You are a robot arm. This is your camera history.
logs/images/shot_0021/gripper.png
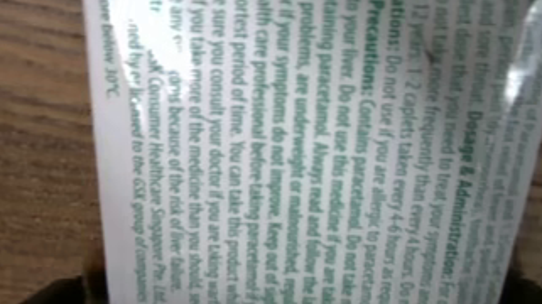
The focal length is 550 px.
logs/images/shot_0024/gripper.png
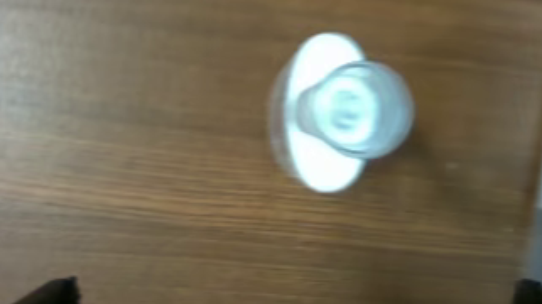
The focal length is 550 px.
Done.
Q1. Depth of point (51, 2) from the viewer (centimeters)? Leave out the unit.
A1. 28.5

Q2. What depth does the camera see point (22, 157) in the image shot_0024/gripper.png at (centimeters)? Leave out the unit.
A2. 28.6

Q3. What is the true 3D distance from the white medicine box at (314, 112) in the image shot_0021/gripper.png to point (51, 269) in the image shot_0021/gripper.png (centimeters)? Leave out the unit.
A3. 7.0

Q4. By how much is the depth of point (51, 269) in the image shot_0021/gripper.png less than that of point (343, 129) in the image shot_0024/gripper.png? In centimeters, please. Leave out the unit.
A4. 5.8

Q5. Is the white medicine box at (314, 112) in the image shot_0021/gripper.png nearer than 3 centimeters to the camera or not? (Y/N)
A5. N.

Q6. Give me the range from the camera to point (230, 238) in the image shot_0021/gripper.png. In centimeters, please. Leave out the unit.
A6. 6.5

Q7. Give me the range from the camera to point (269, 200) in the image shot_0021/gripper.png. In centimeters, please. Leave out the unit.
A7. 6.3

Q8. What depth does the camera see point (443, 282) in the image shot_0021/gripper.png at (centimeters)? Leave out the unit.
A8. 6.4

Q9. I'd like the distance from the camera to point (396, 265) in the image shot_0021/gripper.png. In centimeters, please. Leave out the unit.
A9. 6.4

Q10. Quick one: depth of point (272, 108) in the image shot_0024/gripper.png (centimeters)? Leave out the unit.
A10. 29.6

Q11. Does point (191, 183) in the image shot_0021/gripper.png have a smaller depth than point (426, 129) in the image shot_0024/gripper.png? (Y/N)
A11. Y.

